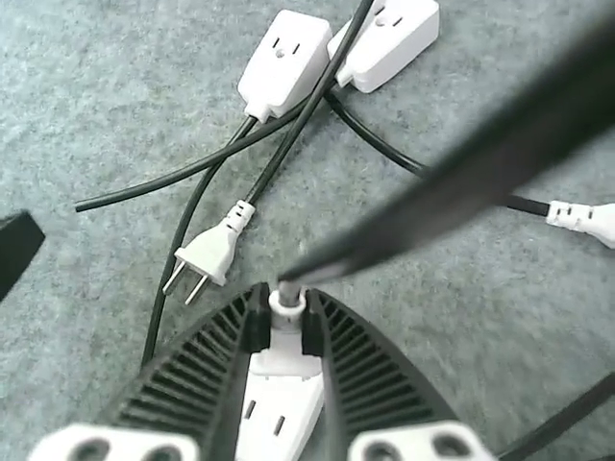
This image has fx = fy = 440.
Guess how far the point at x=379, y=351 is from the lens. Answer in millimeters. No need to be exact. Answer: 100 mm
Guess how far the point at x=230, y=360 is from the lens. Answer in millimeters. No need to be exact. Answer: 99 mm
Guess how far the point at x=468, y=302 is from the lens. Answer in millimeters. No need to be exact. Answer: 175 mm
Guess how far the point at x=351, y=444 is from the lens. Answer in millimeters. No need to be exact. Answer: 79 mm
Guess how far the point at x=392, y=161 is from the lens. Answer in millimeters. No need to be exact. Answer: 206 mm
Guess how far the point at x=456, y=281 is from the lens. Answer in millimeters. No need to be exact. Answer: 179 mm
